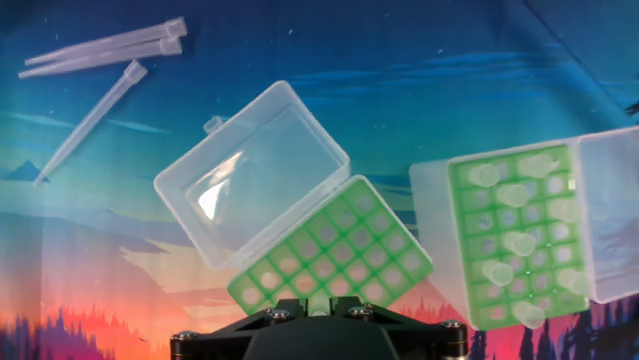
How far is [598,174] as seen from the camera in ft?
1.504

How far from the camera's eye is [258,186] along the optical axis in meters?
0.439

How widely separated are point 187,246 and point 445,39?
323 mm

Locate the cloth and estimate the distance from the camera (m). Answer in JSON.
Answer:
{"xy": [419, 80], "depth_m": 0.443}

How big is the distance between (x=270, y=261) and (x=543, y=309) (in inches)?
7.75

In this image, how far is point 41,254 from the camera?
1.414ft

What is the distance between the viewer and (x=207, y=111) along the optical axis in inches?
17.04

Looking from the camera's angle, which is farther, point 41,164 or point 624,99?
point 624,99

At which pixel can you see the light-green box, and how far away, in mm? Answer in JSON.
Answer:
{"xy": [334, 255], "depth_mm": 313}

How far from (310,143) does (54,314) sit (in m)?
0.296

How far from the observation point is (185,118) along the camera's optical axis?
43.2 cm

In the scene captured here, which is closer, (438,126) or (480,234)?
(480,234)

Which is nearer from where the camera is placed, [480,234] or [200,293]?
[480,234]

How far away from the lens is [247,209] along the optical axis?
44.0cm

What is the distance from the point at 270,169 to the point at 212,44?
0.130m

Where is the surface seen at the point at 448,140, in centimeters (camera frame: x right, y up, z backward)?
(12.5, 4.6, -44.9)

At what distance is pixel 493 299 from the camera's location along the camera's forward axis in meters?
0.322

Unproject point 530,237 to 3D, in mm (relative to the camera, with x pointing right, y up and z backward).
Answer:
(143, -35, -313)

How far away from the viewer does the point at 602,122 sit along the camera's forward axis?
0.455m
